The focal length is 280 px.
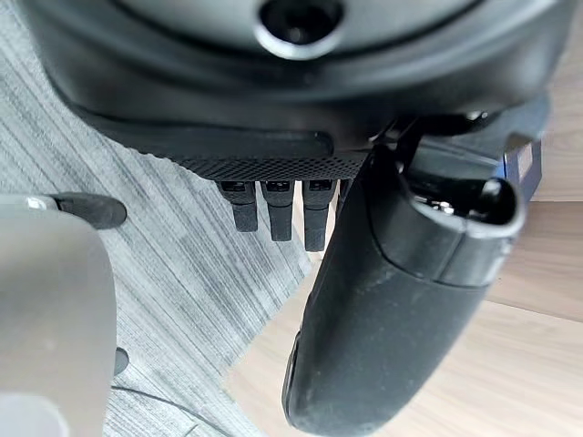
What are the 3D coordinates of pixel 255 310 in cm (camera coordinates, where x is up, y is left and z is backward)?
(-22.4, 13.6, -76.3)

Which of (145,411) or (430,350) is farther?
(145,411)

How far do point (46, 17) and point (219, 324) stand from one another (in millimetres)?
739

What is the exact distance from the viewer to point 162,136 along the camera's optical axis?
0.061 m

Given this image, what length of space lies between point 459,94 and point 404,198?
2.0cm

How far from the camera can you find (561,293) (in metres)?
0.431

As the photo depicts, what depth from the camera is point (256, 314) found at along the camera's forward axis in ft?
2.514

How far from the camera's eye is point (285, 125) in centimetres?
5.7

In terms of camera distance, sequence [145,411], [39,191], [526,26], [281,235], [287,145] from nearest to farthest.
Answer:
[526,26] → [287,145] → [281,235] → [39,191] → [145,411]

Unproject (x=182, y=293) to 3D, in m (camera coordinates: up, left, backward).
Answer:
(-0.148, 0.282, -0.639)

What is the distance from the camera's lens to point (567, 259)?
468 millimetres

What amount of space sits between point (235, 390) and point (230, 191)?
621 mm

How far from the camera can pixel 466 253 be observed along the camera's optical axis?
0.174ft

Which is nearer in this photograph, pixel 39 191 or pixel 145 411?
pixel 39 191

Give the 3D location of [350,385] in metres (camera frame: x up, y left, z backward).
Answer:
(-0.040, -0.012, -0.071)

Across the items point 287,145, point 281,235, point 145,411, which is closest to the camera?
point 287,145

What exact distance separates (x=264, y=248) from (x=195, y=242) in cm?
18.3

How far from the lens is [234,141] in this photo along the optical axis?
6.2 cm

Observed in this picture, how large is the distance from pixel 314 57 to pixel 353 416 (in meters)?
0.087

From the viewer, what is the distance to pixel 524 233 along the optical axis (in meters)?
0.541

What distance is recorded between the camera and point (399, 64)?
0.044 metres
